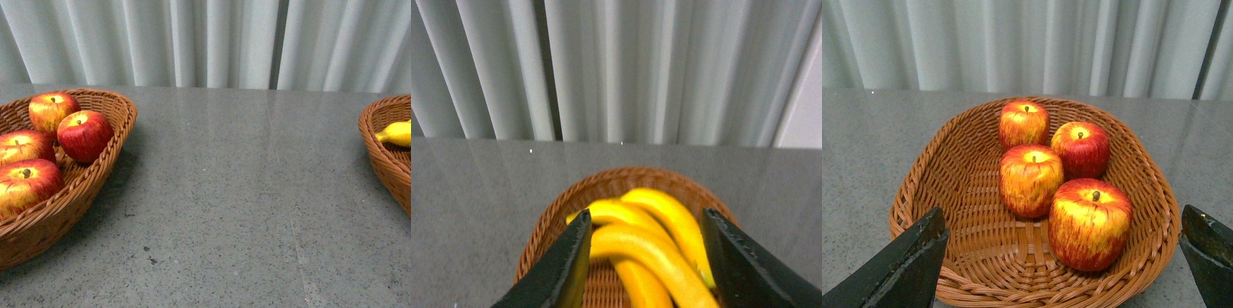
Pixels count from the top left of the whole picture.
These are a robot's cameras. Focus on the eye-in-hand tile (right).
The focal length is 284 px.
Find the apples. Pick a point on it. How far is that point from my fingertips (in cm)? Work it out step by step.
Where the fingertips would meet: pixel (1061, 201), depth ≈ 10.2 cm
Apples: pixel (1090, 221), depth ≈ 20.3 cm
Ahead = object depth − fingertip depth = 20.3 − 10.2 = 10.1 cm
Right of the fingertips ≈ 3.1 cm
Down from the fingertips ≈ 3.2 cm
Total distance = √(ahead² + right² + down²) = √(10.1² + 3.1² + 3.2²) = 11.0 cm
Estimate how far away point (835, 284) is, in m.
0.238
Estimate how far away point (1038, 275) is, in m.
0.235
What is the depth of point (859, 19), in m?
0.593
